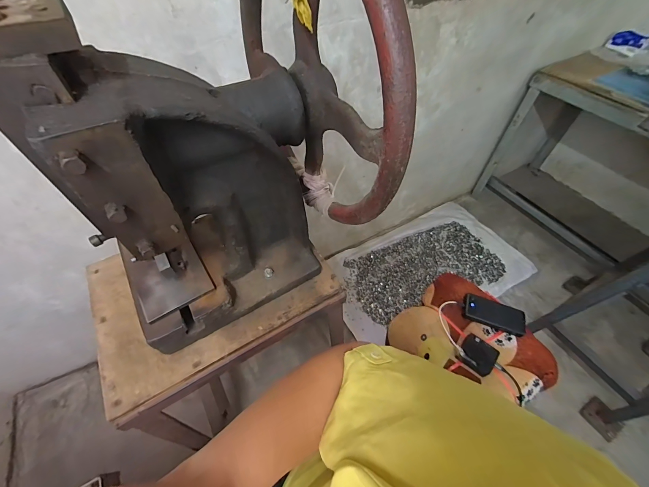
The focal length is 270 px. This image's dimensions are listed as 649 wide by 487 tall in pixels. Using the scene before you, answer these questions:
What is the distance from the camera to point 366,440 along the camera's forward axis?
20.5cm

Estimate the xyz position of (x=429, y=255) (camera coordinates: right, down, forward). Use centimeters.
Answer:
(53.9, 6.4, 141.3)

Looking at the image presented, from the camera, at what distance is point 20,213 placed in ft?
2.06

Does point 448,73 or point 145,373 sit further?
point 448,73

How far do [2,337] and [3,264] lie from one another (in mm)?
310

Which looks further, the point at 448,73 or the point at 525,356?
the point at 448,73

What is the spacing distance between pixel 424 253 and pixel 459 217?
355mm

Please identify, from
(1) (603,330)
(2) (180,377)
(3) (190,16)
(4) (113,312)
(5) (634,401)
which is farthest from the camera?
(1) (603,330)

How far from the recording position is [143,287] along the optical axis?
42.8cm

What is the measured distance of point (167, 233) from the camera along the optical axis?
31.0 centimetres

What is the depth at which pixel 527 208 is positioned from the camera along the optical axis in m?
1.47

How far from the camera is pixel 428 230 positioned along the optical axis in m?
1.49

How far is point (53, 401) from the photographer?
39.53 inches

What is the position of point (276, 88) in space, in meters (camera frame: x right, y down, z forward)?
(-0.060, -0.193, 0.341)

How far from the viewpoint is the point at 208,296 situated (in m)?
0.42

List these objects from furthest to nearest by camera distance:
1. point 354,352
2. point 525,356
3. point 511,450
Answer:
point 525,356 → point 354,352 → point 511,450

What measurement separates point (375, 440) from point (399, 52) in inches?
12.33

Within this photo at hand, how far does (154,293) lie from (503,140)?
162.3cm

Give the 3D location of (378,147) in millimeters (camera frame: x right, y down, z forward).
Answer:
(61, -108, 309)

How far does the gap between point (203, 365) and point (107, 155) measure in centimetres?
33.7

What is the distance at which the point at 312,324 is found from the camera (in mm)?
1057

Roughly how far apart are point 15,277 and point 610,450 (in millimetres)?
1934

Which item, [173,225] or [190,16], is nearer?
[173,225]
